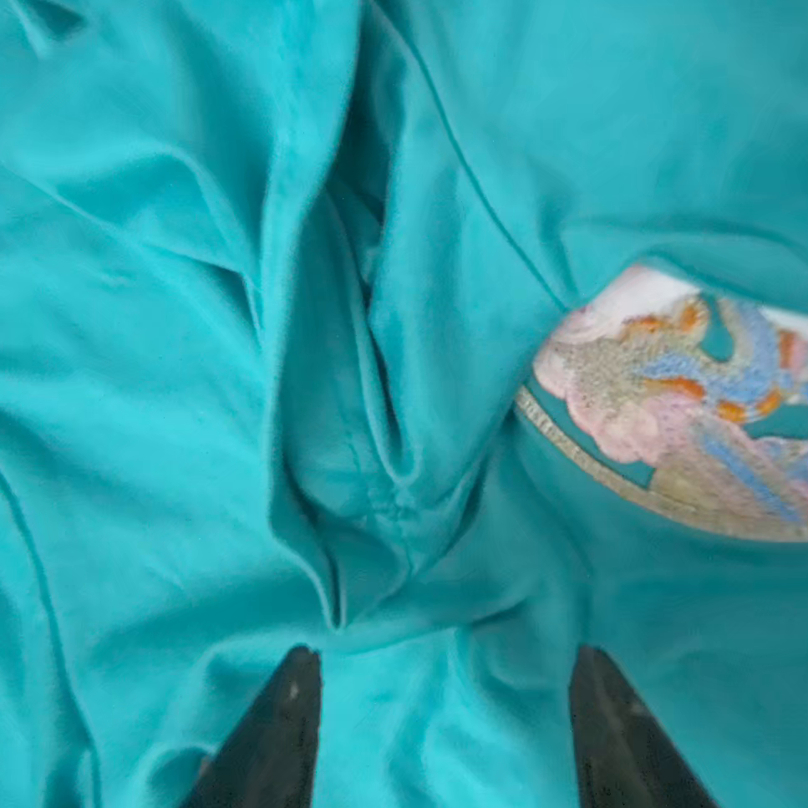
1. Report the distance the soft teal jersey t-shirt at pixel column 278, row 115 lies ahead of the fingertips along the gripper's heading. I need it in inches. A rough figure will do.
I'd say 2 in.
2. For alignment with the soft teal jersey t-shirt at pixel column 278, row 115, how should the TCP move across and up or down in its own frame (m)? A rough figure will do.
Move 0.03 m left and 0.08 m up.
